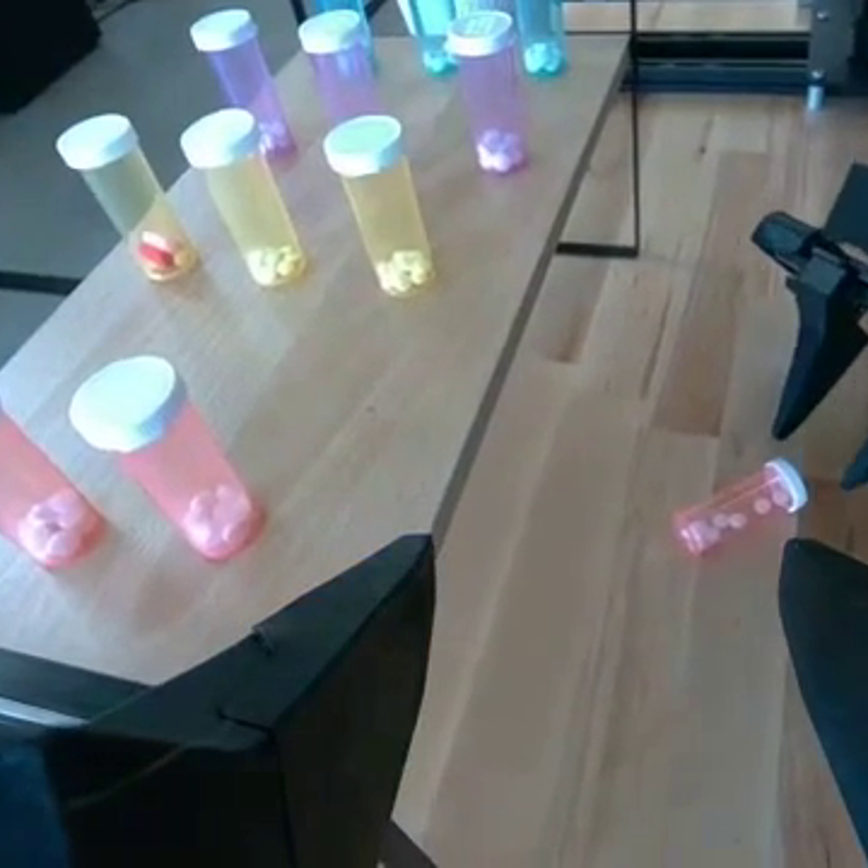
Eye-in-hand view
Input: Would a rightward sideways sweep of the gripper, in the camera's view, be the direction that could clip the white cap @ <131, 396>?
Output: No.
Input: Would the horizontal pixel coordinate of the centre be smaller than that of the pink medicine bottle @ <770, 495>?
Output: Yes.
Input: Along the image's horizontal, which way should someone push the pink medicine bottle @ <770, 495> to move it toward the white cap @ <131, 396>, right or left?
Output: Left.
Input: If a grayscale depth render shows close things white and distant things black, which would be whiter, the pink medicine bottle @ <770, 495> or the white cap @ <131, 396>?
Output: The white cap.
